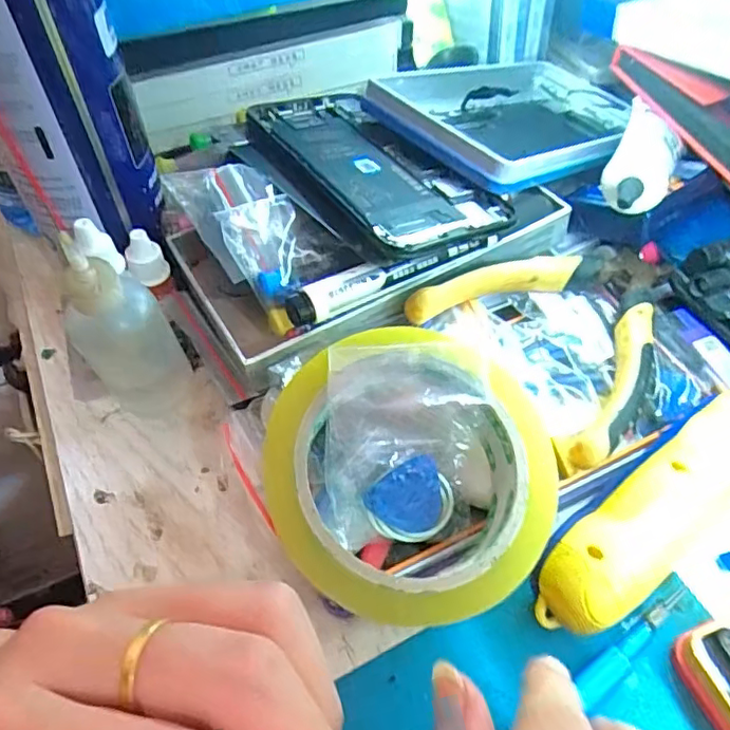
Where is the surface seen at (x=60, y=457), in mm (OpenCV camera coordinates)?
(-136, 42, 274)

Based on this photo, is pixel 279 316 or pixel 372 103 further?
pixel 372 103

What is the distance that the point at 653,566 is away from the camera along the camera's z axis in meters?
0.21

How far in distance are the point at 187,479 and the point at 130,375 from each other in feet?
0.17

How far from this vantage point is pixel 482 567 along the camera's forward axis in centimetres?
20.0

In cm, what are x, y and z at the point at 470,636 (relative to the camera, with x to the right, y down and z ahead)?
(3.8, 9.9, 22.0)

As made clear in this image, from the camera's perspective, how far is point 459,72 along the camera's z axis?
1.108 ft

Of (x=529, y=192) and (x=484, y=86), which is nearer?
(x=529, y=192)

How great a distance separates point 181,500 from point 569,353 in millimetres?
182

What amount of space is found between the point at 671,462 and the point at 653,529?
28 mm

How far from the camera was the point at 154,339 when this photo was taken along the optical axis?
247 mm

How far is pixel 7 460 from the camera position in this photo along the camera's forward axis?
0.69 m

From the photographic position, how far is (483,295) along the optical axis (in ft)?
0.92

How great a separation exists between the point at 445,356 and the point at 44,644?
14.6 centimetres

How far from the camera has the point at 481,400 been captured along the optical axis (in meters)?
0.22

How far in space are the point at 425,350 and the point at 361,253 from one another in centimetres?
5.9

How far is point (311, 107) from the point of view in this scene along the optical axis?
1.088 ft

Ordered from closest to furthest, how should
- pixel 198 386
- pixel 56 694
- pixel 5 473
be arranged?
pixel 56 694 < pixel 198 386 < pixel 5 473

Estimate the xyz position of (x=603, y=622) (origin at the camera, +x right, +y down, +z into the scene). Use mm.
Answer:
(83, 89, 208)

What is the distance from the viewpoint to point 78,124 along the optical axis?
10.76 inches

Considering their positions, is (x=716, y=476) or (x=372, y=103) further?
(x=372, y=103)

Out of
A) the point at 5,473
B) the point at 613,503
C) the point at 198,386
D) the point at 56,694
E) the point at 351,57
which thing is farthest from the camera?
the point at 5,473

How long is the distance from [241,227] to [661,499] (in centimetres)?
19.6
